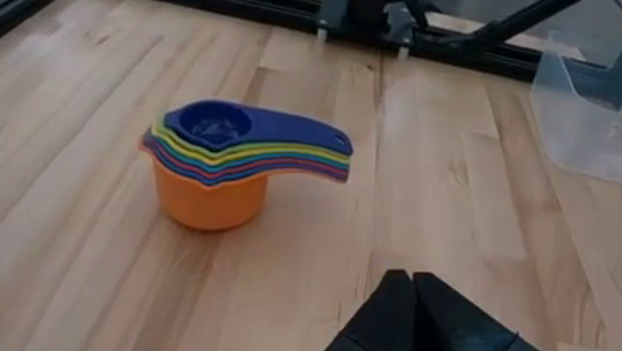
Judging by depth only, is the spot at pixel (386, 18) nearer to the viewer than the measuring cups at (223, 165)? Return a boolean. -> false
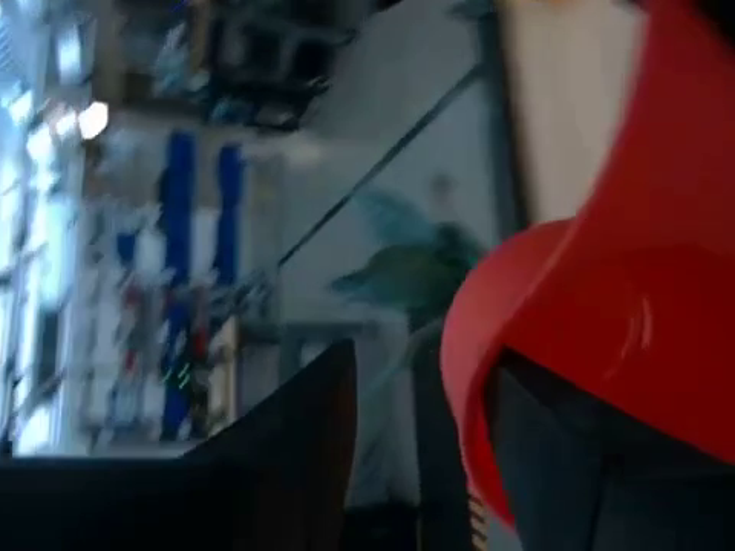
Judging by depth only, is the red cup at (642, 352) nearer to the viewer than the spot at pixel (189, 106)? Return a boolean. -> true
